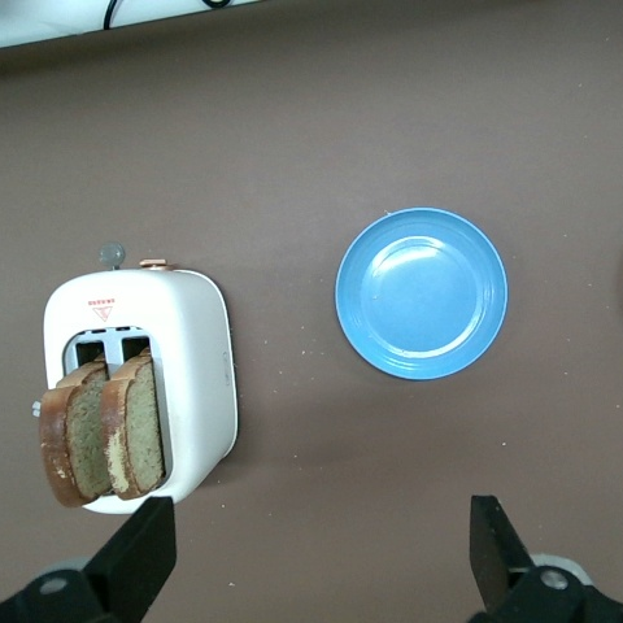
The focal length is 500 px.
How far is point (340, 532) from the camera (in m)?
0.620
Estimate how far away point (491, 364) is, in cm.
61.1
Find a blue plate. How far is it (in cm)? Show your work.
Location: (422, 282)
Edges: (361, 233), (482, 354)
Apparent size = √((482 − 361)² + (354 − 233)²) = 171 px
Physical size ≈ 19.8 cm
Distance from the camera = focal length × physical size / apparent size = 500 × 19.8 / 171 = 57.9 cm
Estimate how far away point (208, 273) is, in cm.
60.0
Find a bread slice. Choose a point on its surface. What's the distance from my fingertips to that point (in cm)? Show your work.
Where the fingertips would meet: at (324, 507), depth ≈ 16.4 cm
Bread slice: at (70, 415), depth ≈ 38.5 cm
Forward = object depth − fingertip depth = 38.5 − 16.4 = 22.1 cm
Right of the fingertips ≈ -21.0 cm
Down from the fingertips ≈ 1.4 cm
Distance = √(forward² + right² + down²) = √(22.1² + (-21.0)² + 1.4²) = 30.5 cm
